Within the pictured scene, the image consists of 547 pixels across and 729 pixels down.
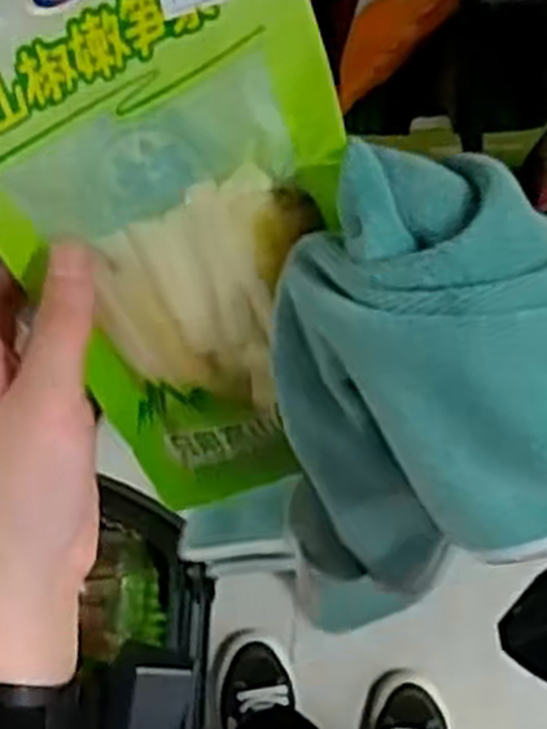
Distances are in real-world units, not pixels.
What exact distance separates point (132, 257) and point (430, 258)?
0.346 feet

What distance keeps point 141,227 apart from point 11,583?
12.4cm

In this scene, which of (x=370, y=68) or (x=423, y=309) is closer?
(x=423, y=309)

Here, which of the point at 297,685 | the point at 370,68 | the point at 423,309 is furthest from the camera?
the point at 297,685

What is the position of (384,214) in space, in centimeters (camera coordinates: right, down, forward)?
(3.0, -4.1, 30.5)

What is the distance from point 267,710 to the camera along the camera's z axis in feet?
3.94

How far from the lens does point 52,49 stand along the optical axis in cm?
32.8

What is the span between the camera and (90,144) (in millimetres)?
334

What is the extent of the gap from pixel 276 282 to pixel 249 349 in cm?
3.0

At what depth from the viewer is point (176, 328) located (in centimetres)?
36.5

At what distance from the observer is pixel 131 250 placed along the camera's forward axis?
35.1 cm

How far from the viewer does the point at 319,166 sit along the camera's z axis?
0.32 metres

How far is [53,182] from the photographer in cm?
34.3

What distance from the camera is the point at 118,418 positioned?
39.8 cm

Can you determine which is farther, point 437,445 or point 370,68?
point 370,68

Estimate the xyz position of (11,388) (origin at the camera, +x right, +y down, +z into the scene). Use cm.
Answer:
(-8.6, 0.8, 33.6)

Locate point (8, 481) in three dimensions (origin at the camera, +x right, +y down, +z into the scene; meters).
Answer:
(-0.087, 0.038, 0.332)

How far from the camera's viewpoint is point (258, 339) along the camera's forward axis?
35.7cm

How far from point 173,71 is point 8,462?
13.0 centimetres

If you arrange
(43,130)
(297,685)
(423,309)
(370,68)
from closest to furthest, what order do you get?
(423,309)
(43,130)
(370,68)
(297,685)

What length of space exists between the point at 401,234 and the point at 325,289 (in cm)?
2.8

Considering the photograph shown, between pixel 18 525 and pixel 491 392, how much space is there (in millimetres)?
154
